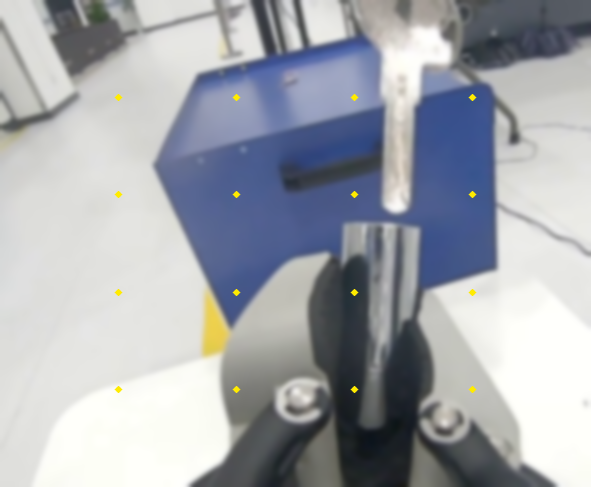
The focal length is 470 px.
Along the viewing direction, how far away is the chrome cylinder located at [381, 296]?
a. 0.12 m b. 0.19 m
a
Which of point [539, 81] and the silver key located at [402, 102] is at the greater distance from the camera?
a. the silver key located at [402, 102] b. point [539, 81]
b
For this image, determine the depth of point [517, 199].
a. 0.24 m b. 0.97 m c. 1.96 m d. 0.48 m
c
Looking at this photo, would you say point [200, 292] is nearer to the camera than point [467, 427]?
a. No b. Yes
a
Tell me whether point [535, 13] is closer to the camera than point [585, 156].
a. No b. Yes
a
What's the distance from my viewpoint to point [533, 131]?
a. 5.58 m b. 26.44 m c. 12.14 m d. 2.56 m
d
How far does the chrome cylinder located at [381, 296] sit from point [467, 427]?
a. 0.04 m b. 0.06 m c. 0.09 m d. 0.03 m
a
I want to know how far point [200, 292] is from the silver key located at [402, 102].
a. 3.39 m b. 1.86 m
b
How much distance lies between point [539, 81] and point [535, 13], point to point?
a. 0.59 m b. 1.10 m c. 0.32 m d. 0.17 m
b
